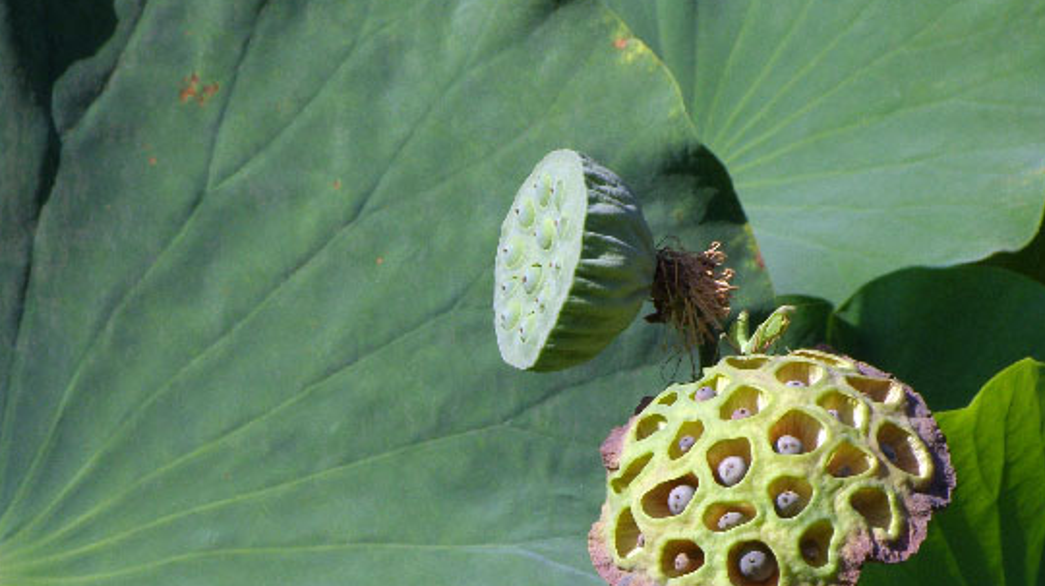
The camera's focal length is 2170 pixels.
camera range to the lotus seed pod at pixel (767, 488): 0.616 m
